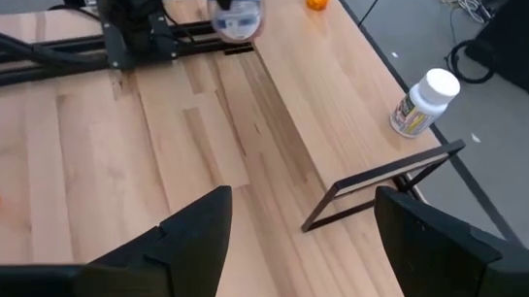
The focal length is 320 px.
Measuring each object's horizontal distance from the right edge of the image, which is farther, the white bottle @ (422, 106) or the orange bottle @ (319, 1)? the orange bottle
With a horizontal ruler's zero at the left edge of the photo, which has the larger reading, the white cap @ (440, 86) or the orange bottle @ (319, 1)? the white cap
Would the orange bottle @ (319, 1) take up more of the picture if it were relocated to the white cap @ (440, 86)'s position? yes
